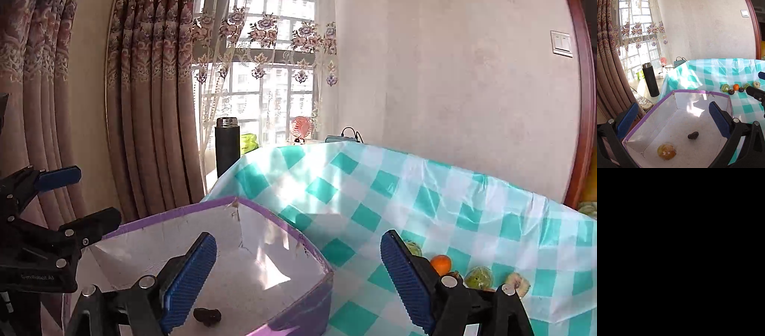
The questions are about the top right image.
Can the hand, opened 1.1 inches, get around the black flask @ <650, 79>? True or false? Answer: false
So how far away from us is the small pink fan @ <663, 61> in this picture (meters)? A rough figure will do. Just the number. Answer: 0.87
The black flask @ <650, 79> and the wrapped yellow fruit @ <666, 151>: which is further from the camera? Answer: black flask
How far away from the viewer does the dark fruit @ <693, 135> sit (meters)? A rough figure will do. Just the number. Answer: 0.24
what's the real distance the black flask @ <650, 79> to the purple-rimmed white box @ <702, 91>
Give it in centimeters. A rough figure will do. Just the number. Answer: 31
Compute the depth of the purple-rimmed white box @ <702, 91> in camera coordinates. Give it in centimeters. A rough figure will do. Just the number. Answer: 33
